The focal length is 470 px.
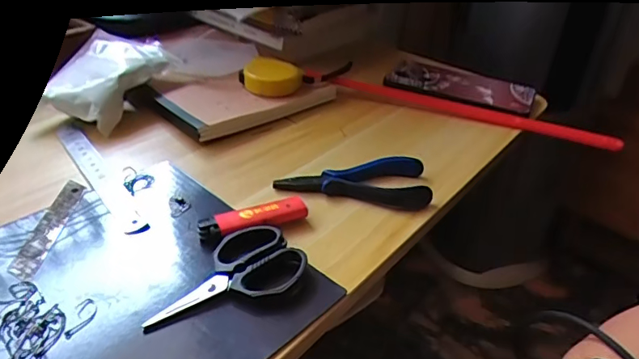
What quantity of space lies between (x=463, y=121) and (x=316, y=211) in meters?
0.24

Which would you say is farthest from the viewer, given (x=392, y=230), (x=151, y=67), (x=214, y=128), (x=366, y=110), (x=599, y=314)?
(x=599, y=314)

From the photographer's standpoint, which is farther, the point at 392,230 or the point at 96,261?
the point at 392,230

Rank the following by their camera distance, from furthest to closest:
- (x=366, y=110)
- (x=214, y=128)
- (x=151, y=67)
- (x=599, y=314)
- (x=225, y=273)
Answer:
(x=599, y=314), (x=366, y=110), (x=151, y=67), (x=214, y=128), (x=225, y=273)

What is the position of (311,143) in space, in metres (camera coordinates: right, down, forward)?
(-0.007, -0.035, 0.459)

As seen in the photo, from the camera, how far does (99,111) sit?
42.3cm

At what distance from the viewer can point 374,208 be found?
366 mm

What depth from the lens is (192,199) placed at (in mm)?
356

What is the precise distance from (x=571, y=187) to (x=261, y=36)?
1113mm

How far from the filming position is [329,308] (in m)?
0.28

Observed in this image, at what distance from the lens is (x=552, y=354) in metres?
1.26

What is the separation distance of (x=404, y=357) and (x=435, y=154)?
94.4cm

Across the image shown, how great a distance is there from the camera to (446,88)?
0.56 metres

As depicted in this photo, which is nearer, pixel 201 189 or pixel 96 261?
pixel 96 261

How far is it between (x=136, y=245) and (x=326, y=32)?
0.69 m

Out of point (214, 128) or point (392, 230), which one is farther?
point (214, 128)

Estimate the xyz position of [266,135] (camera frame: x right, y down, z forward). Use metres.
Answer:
(-0.050, -0.042, 0.448)

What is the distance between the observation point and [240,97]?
483 mm

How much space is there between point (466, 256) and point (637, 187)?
497mm

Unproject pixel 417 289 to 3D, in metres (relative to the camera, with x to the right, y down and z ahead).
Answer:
(0.288, 0.321, 1.380)

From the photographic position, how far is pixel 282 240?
315 mm

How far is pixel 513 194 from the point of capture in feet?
4.29

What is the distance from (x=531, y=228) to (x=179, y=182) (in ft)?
4.30
